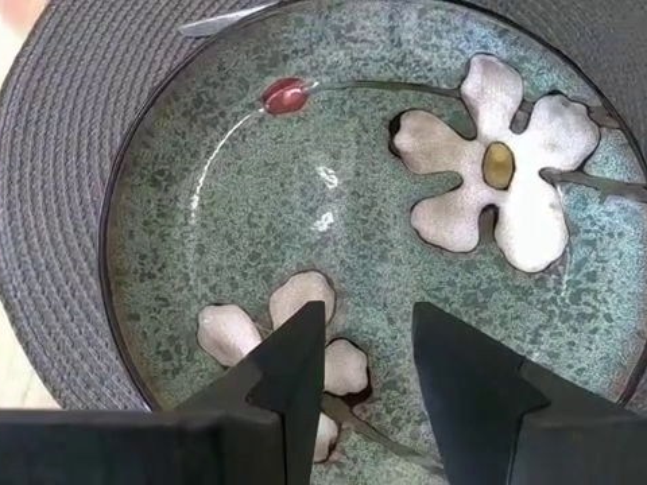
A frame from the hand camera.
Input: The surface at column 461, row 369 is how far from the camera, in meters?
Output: 0.076 meters
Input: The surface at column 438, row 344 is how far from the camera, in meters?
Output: 0.086 meters
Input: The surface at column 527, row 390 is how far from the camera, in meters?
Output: 0.063 meters
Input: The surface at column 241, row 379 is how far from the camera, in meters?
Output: 0.066 meters
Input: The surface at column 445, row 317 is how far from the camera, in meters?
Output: 0.095 meters
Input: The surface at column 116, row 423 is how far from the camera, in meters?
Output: 0.034 meters
